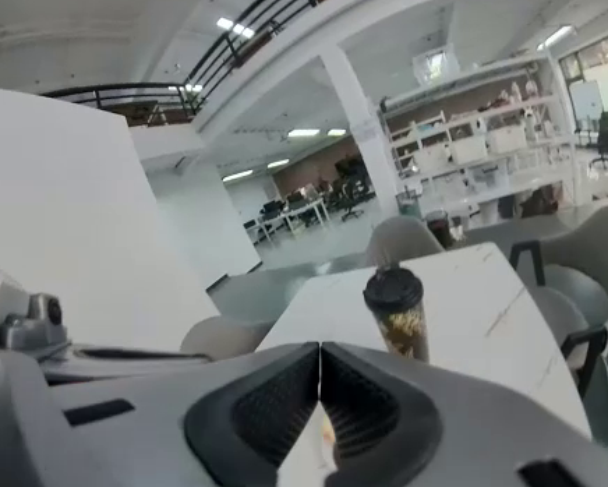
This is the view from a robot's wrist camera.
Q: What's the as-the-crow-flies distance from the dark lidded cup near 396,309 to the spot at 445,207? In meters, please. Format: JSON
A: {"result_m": 2.39}
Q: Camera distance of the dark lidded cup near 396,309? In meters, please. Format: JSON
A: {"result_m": 0.25}
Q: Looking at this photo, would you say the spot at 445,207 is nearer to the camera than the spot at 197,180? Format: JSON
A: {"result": true}
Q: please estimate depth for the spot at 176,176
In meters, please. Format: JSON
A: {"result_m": 3.85}
